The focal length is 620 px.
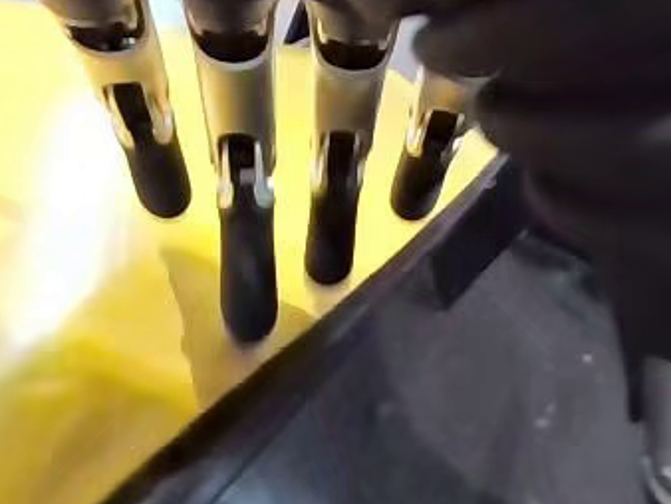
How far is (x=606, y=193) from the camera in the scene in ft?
0.219

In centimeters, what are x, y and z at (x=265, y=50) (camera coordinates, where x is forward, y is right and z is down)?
(11.4, -1.2, -3.4)

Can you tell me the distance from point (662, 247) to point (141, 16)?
0.283 feet

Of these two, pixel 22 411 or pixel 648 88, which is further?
pixel 22 411

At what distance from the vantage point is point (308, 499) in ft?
0.314

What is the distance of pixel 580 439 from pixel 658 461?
0.062 metres

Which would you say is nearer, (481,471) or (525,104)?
(525,104)

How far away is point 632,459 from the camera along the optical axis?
153mm

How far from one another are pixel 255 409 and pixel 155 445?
0.047 meters

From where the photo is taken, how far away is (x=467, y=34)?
0.067 metres

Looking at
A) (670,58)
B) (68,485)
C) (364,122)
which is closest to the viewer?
(670,58)

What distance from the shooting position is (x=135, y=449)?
121 mm

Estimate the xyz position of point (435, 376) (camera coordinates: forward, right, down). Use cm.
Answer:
(13.9, 2.3, 2.8)

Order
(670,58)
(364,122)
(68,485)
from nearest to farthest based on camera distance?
(670,58) → (68,485) → (364,122)

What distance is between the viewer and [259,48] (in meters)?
0.113

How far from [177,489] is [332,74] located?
9.6 cm

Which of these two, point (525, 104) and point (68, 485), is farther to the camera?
point (68, 485)

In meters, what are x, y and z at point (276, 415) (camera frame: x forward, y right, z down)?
(0.090, -0.009, 0.025)

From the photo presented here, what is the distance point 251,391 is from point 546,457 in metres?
0.082

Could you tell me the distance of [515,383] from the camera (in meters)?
0.155

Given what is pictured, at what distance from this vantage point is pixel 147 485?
7.2 centimetres

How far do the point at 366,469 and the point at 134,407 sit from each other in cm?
5.5

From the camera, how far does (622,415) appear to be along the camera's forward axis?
167 millimetres
